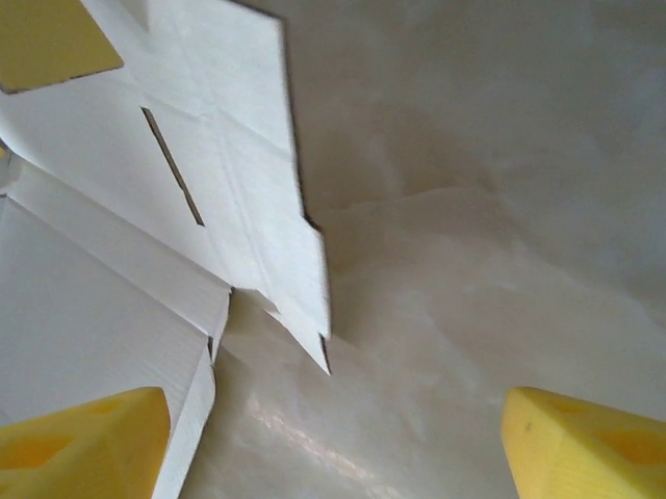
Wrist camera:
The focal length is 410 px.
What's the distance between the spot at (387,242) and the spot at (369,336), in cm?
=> About 3.7cm, straight-line.
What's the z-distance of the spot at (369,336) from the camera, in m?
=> Depth: 0.160m.
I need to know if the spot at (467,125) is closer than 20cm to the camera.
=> yes
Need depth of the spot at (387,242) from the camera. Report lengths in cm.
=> About 15.6cm from the camera.
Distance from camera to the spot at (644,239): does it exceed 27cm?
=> no
